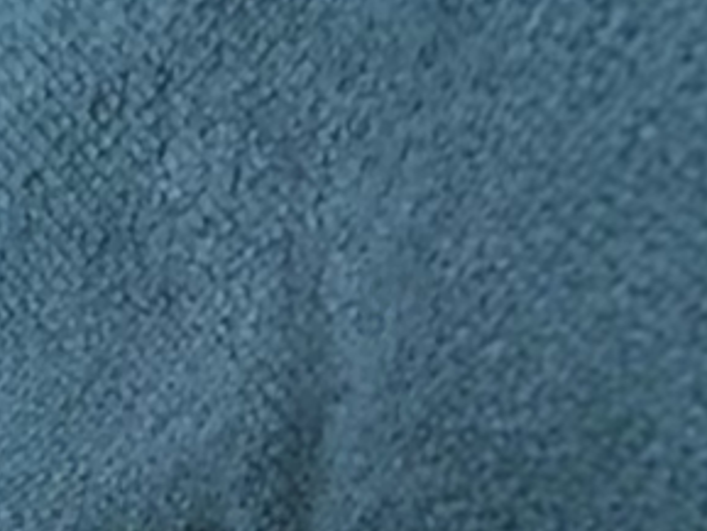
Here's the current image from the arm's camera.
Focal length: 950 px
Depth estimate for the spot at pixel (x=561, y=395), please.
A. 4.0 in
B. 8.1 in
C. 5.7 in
A. 4.0 in
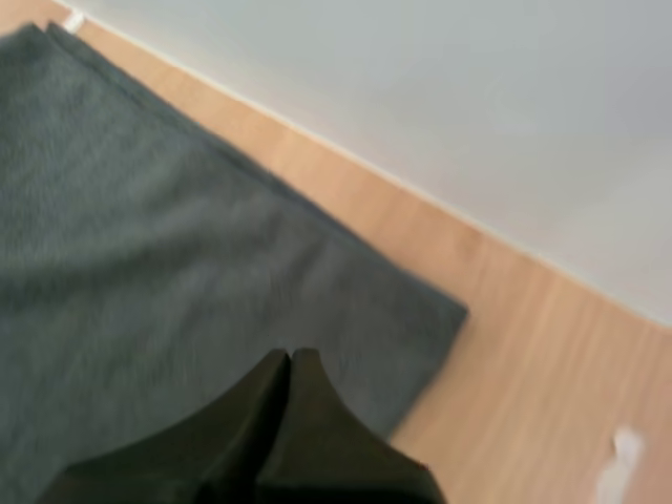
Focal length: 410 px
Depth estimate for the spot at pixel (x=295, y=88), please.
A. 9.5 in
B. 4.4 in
A. 9.5 in
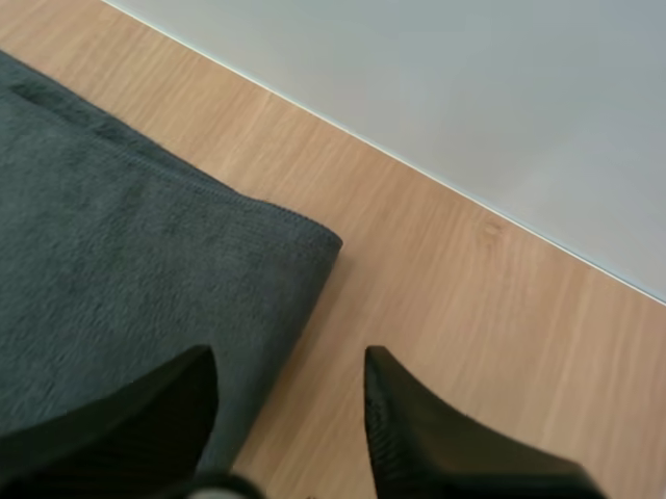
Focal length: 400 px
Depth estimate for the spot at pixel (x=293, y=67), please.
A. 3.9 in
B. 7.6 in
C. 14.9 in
B. 7.6 in
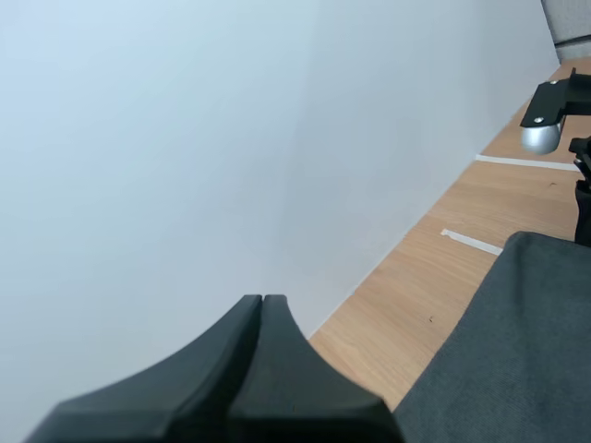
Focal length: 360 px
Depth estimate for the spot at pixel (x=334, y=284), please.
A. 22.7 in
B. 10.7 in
A. 22.7 in
